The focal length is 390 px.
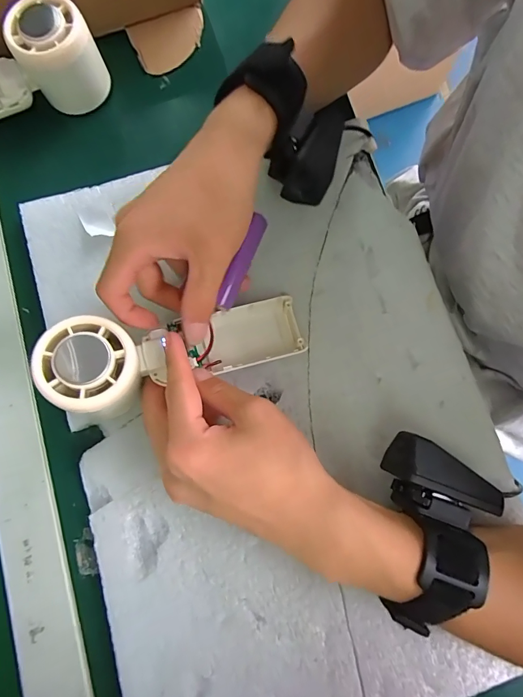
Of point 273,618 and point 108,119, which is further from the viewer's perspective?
point 108,119

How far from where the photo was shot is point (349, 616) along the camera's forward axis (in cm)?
24.6

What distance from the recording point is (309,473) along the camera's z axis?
0.202 m

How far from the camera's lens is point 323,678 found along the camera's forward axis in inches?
9.38

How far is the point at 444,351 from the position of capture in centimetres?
28.1

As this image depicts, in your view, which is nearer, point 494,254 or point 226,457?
point 226,457

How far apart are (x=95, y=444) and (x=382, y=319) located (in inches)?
8.64

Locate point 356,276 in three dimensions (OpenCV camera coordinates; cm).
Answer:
(7.1, -5.3, 29.3)

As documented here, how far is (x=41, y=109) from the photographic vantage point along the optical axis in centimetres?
32.2

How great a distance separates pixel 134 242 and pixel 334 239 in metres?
0.152

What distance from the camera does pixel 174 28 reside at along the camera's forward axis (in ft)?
1.129

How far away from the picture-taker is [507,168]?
0.717 feet

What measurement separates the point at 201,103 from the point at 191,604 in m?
0.385

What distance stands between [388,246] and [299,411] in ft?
0.461

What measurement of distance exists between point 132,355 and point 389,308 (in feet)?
0.595

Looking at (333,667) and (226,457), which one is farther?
(333,667)

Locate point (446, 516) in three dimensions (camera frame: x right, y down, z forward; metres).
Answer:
(0.107, 0.097, 0.223)

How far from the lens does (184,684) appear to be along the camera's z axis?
23.8 centimetres

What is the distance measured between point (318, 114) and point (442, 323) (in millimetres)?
184

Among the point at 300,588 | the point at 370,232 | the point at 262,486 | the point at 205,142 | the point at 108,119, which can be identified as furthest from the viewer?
the point at 108,119

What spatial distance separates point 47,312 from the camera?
0.293 metres

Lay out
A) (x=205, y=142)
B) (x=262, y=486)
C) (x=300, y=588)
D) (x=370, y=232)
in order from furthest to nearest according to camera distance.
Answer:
(x=370, y=232) > (x=300, y=588) > (x=205, y=142) > (x=262, y=486)

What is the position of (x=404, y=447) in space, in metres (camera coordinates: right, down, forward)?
(0.087, 0.060, 0.234)
